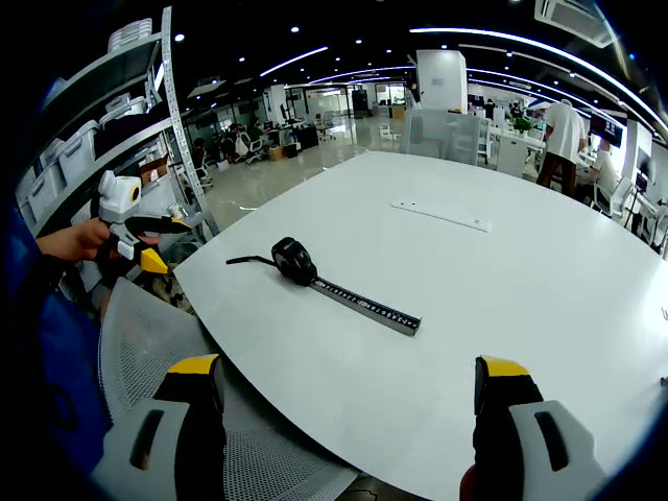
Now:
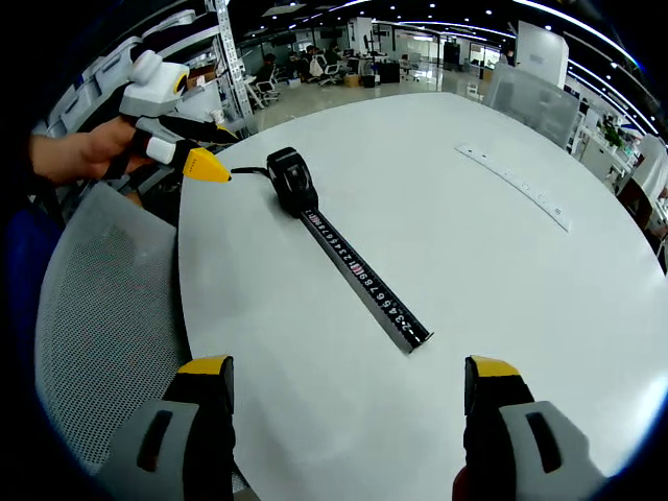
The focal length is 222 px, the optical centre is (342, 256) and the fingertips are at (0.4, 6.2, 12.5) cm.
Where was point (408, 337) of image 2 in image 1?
[409, 325]
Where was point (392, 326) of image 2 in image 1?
[398, 324]
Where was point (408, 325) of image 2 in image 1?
[406, 320]
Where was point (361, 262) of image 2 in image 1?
[363, 299]
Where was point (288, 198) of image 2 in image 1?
[298, 274]
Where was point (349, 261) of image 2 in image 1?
[356, 301]
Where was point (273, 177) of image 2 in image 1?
[282, 261]
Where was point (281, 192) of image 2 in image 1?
[290, 271]
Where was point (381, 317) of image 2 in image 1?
[389, 323]
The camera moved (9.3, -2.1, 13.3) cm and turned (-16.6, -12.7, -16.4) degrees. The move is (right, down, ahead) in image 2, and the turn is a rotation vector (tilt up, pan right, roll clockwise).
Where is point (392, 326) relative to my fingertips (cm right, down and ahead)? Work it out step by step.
In image 1: (398, 324)
Lens distortion: too large to triangulate
Estimated depth ≈ 19.3 cm
Right of the camera ≈ 4.6 cm
Down from the camera ≈ 6.4 cm
Offset = (right, down, depth) − fingertips = (4.6, 6.4, 19.3) − (0.4, 6.2, 12.5) = (4.2, 0.2, 6.8) cm
Between the fingers? no
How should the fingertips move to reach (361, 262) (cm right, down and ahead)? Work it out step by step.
In image 1: (363, 299)
Lens distortion: small
With the camera's turn undone = (363, 299) rotated by (16.6, 12.7, 16.4) degrees = (409, 247)
Shift in x = 409 − 361 = 48 px
Pixels from centre = 409 − 342 = 67 px
Depth = (focal length × move right − pixels from centre × move ahead) / shift = (222 × 9.3 − 67 × 13.3) / 48 = (2064.6 − 891.1) / 48 = 1173.5 / 48 = 24.4 cm
Right of the camera = (x − centre x) × depth / focal length = (361 − 342) × 24.4 / 222 = 2.1 cm
Down from the camera = (y − centre y) × depth / focal length = (262 − 256) × 24.4 / 222 = 0.7 cm
Offset = (right, down, depth) − fingertips = (2.1, 0.7, 24.4) − (0.4, 6.2, 12.5) = (1.7, -5.5, 11.9) cm
Between the fingers? no
